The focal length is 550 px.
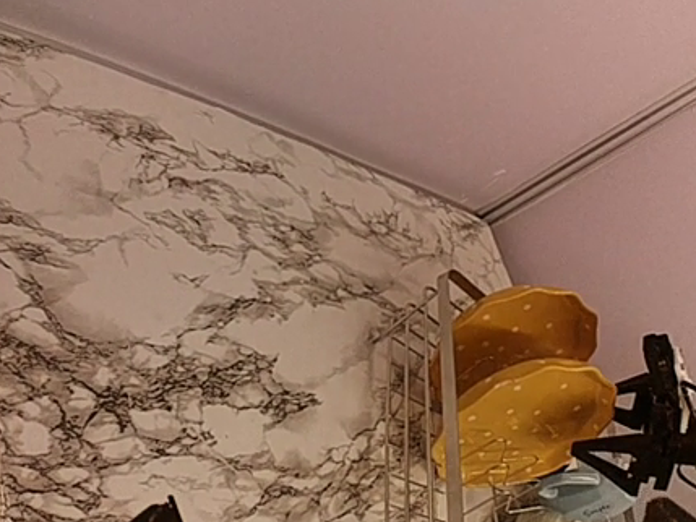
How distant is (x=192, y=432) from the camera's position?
0.368m

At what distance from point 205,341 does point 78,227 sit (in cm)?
13.1

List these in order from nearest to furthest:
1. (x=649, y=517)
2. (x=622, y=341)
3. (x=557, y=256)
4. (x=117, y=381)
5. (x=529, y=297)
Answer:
(x=649, y=517) < (x=117, y=381) < (x=529, y=297) < (x=622, y=341) < (x=557, y=256)

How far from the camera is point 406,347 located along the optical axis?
2.013ft

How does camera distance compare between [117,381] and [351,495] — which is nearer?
[117,381]

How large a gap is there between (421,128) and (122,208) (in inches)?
18.22

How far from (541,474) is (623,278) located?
45.7cm

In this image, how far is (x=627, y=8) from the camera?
600 mm

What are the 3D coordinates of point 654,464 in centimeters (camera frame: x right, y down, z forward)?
(27.2, 18.6, 41.5)

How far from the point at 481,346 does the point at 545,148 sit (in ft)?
1.569

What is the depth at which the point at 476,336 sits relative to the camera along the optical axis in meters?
0.549

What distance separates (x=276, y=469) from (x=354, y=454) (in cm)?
9.2

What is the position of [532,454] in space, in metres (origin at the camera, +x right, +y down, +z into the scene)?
(0.192, 0.206, 0.530)

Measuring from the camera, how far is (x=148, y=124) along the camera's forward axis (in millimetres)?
477

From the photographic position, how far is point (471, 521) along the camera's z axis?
537 mm

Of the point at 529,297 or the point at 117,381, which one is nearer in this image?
the point at 117,381

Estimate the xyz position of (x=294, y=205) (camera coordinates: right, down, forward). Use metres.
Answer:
(-0.058, -0.060, 0.591)

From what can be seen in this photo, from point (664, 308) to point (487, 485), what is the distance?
0.477 m

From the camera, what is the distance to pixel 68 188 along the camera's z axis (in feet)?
1.259

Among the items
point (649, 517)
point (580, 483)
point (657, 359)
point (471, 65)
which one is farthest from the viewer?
point (471, 65)

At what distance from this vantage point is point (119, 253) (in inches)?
15.53

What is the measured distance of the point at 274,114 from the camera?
0.643 metres

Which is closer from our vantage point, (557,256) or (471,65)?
(471,65)
